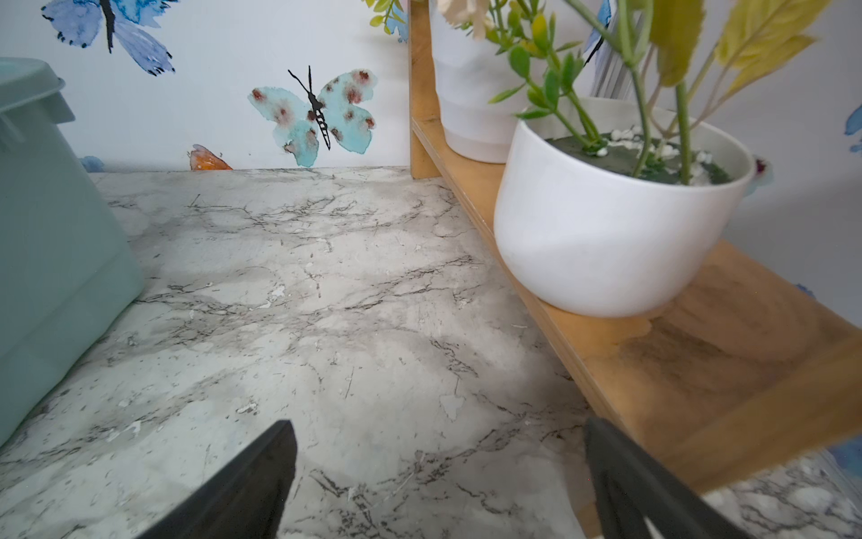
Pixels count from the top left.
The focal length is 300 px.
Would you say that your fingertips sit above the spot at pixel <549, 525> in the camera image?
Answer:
Yes.
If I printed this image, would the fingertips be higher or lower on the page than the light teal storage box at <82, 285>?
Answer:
Lower.
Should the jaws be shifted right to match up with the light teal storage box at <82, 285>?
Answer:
no
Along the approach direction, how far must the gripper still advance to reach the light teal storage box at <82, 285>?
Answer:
Approx. 10.5cm.
